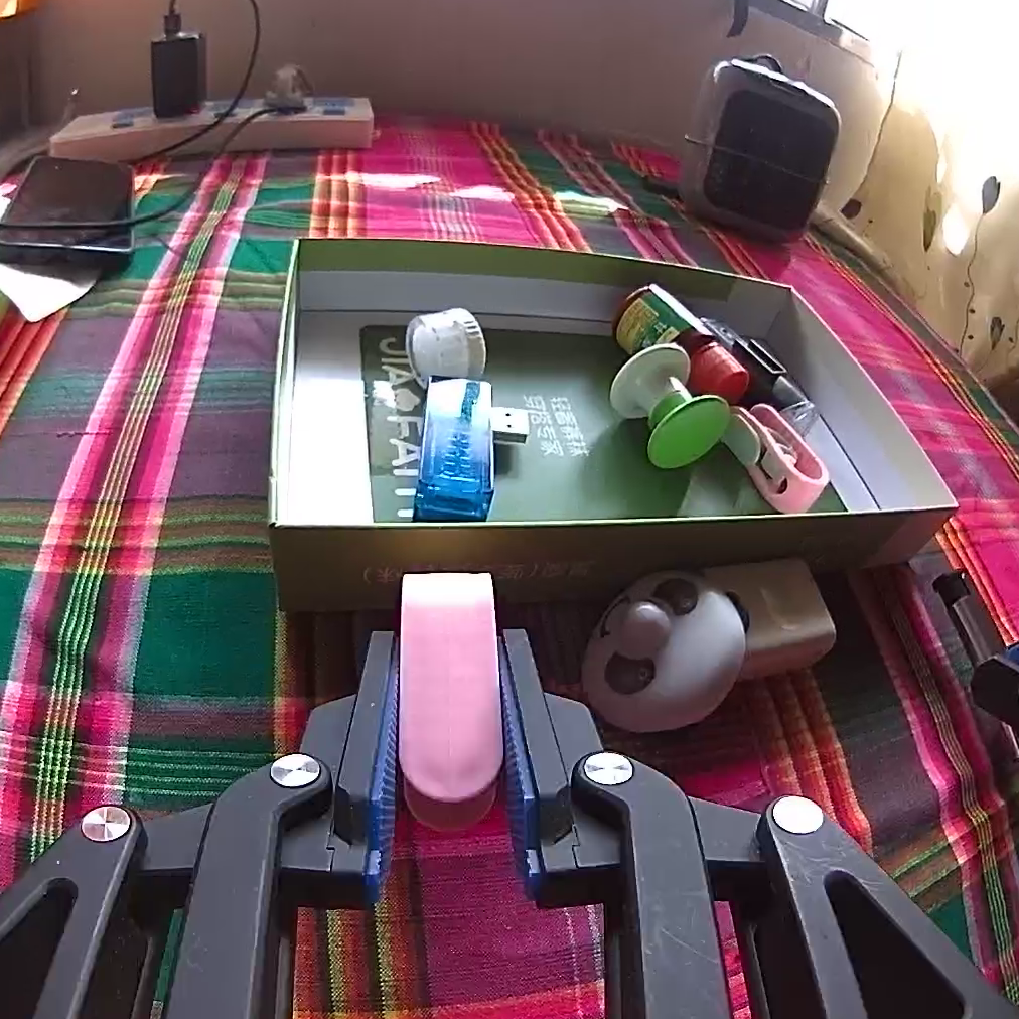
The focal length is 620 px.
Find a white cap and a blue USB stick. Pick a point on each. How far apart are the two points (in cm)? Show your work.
White cap: pixel (446, 340), depth: about 20.2 cm
Blue USB stick: pixel (459, 451), depth: about 17.9 cm
Gap in the image plane: about 3.9 cm
Depth gap = 20.2 - 17.9 = 2.3 cm
Straight-line distance = sqrt(gap in the image plane^2 + depth gap^2) = sqrt(3.9^2 + 2.3^2) = 4.5 cm
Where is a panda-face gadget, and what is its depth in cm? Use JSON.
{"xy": [661, 652], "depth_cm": 13.9}
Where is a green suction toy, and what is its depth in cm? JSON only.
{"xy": [686, 426], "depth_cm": 19.3}
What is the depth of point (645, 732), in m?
0.139
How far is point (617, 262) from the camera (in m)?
0.247
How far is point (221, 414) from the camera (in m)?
0.203
